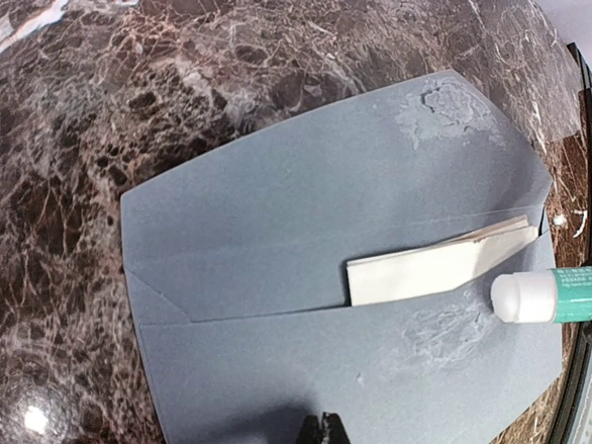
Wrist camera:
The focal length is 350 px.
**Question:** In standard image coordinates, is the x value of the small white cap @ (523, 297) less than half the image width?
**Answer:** No.

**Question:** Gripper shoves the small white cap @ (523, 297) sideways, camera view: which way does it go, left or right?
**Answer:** Right.

